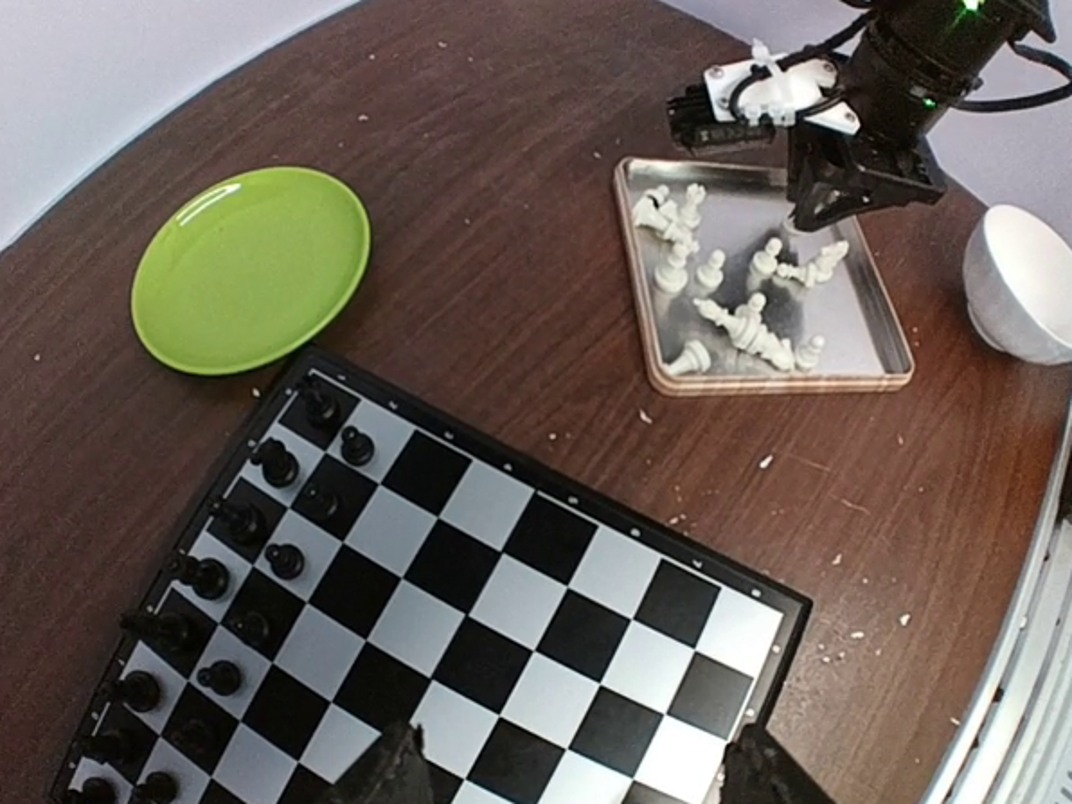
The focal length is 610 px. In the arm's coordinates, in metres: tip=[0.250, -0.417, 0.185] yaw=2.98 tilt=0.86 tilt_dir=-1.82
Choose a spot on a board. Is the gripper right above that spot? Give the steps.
Board: at (580, 657)
Going straight down, the gripper lands at: (537, 725)
Offset right in the image ~ 0.018 m
Offset up in the image ~ 0.029 m
Image right, in the arm's axes = (cos(yaw), sin(yaw)) = (cos(2.98), sin(2.98)) = (-0.987, 0.161)
Image up, in the arm's axes = (-sin(yaw), cos(yaw)) = (-0.161, -0.987)
Move = offset right * image right + offset up * image up = 0.018 * (-0.987, 0.161) + 0.029 * (-0.161, -0.987) = (-0.022, -0.026) m
Target = tip + move = (0.250, -0.417) + (-0.022, -0.026) = (0.228, -0.443) m
Distance to move = sqrt((-0.022)**2 + (-0.026)**2) = 0.034 m
Lined up (within 0.02 m)? 0.034 >= 0.02, so no
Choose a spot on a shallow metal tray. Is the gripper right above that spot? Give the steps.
Shallow metal tray: at (867, 357)
Going straight down, the gripper lands at: (537, 725)
Offset right in the image ~ 0.196 m
Offset up in the image ~ 0.200 m
Image right, in the arm's axes = (cos(yaw), sin(yaw)) = (cos(2.98), sin(2.98)) = (-0.987, 0.161)
Image up, in the arm's axes = (-sin(yaw), cos(yaw)) = (-0.161, -0.987)
Move = offset right * image right + offset up * image up = 0.196 * (-0.987, 0.161) + 0.200 * (-0.161, -0.987) = (-0.226, -0.166) m
Target = tip + move = (0.250, -0.417) + (-0.226, -0.166) = (0.024, -0.583) m
Distance to move = sqrt((-0.226)**2 + (-0.166)**2) = 0.280 m
Lined up (within 0.02 m)? 0.280 >= 0.02, so no
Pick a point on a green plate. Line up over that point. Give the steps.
Green plate: at (256, 263)
Going straight down, the gripper lands at: (537, 725)
Offset right in the image ~ -0.175 m
Offset up in the image ~ 0.235 m
Image right, in the arm's axes = (cos(yaw), sin(yaw)) = (cos(2.98), sin(2.98)) = (-0.987, 0.161)
Image up, in the arm's axes = (-sin(yaw), cos(yaw)) = (-0.161, -0.987)
Move = offset right * image right + offset up * image up = -0.175 * (-0.987, 0.161) + 0.235 * (-0.161, -0.987) = (0.135, -0.260) m
Target = tip + move = (0.250, -0.417) + (0.135, -0.260) = (0.385, -0.677) m
Distance to move = sqrt(0.135**2 + (-0.260)**2) = 0.293 m
Lined up before moving (within 0.02 m)? 0.293 >= 0.02, so no
